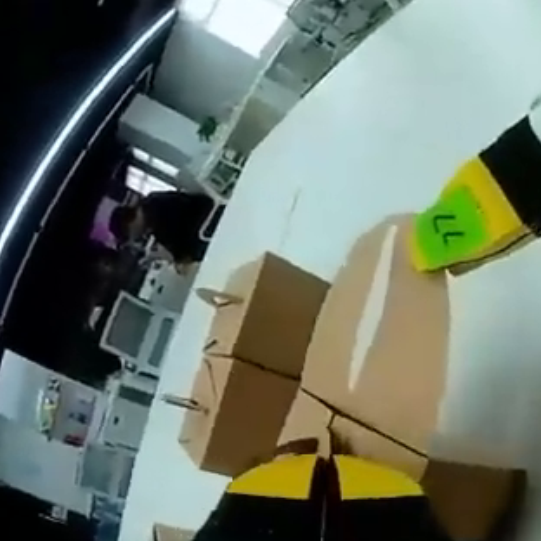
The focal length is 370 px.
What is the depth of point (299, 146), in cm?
70.0
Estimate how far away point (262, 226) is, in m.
0.671
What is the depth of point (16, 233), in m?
3.349
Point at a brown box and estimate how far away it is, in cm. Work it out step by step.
Location: (266, 304)
Endpoints: (239, 360), (272, 256)
Apparent size = √((272 − 239)² + (360 − 256)²) = 109 px
Real size ≈ 9.3 cm
Distance = focal length × real size ÷ apparent size = 370 × 9.3 ÷ 109 = 31.6 cm
